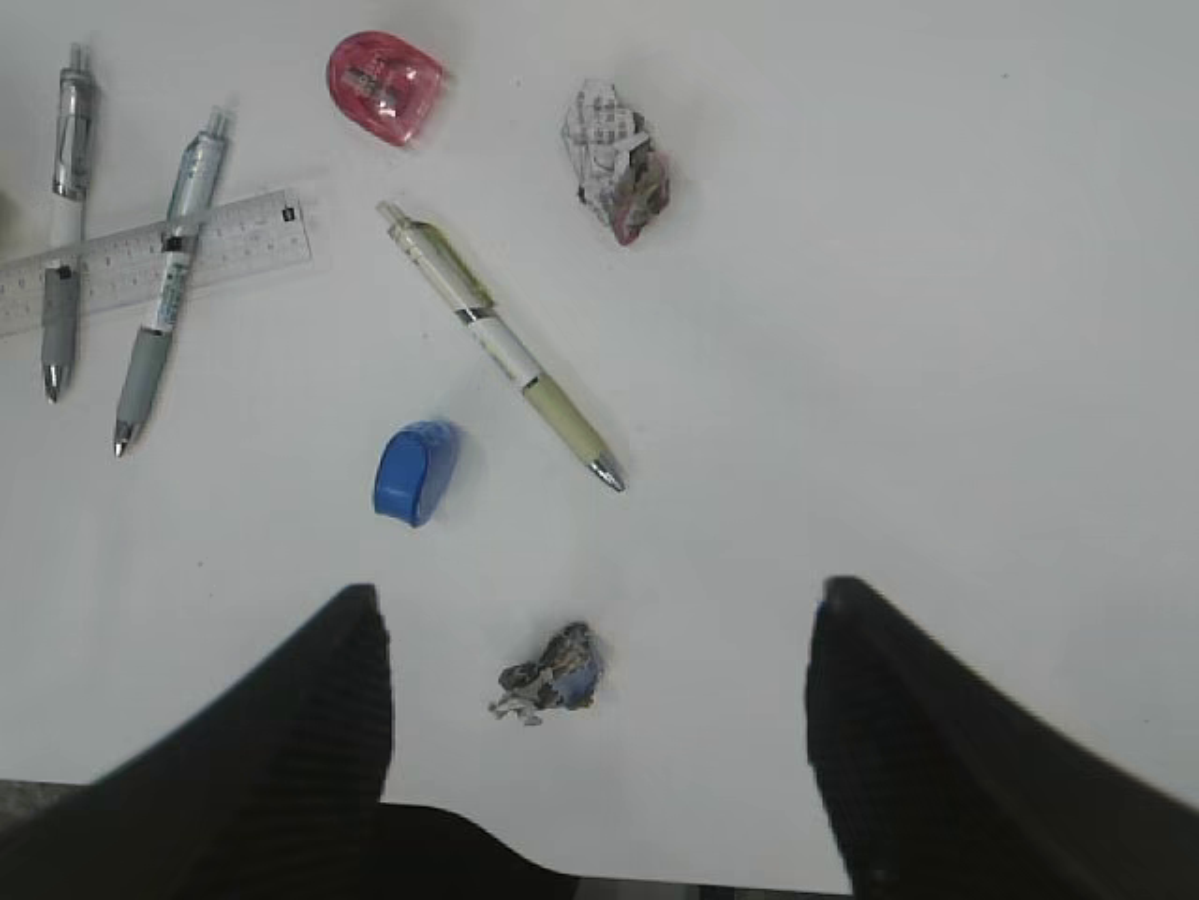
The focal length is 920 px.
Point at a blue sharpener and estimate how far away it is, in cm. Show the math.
Pixel: (418, 460)
Edge pixels: (397, 518), (431, 423)
Size in the image = sqrt((431 - 397)^2 + (518 - 423)^2) = 101 px
Real size ≈ 3.8 cm
Depth = focal length * real size / size in the image = 920 * 3.8 / 101 = 34.6 cm
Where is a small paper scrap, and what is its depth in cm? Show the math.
Pixel: (619, 164)
Edge pixels: (578, 189), (645, 127)
Size in the image = sqrt((645 - 578)^2 + (189 - 127)^2) = 91 px
Real size ≈ 3.4 cm
Depth = focal length * real size / size in the image = 920 * 3.4 / 91 = 34.4 cm
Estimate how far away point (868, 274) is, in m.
0.35
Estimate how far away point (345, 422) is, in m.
0.38
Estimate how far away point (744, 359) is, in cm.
35.4
